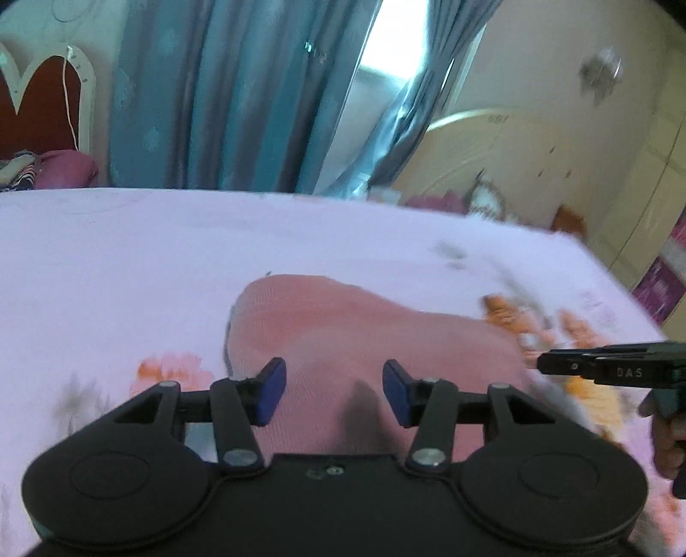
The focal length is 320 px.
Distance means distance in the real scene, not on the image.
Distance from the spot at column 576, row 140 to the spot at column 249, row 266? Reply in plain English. 2039mm
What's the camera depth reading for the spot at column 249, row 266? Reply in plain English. About 276mm from the camera.
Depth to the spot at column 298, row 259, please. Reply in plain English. I'd say 302mm.
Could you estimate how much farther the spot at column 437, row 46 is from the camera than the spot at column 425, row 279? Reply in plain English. The spot at column 437, row 46 is farther by 538mm.
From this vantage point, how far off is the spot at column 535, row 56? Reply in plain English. I'd say 989mm.
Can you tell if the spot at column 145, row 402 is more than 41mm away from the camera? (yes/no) yes
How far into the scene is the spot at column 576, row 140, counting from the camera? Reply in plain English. Roughly 1317mm.
